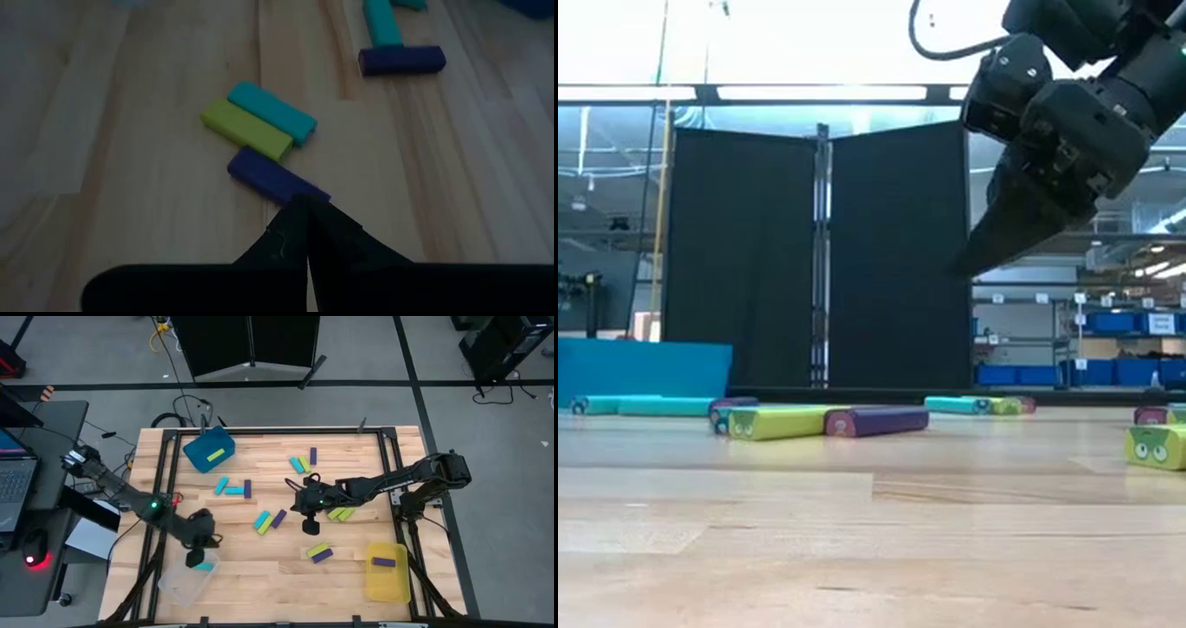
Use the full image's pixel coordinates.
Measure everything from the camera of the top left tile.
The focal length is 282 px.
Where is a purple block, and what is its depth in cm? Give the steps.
Position in the image: (276, 179)
Edges: (268, 199), (286, 170)
Apparent size = sqrt((286 - 268)**2 + (199 - 170)**2) = 34 px
Physical size ~ 2.5 cm
Distance = focal length * physical size / apparent size = 282 * 2.5 / 34 = 20.7 cm
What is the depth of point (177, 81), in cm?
26.3
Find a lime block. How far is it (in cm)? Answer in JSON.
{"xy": [247, 130], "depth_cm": 22.3}
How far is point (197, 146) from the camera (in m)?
0.232
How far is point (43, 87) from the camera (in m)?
0.259
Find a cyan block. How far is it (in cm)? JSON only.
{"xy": [273, 111], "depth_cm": 23.1}
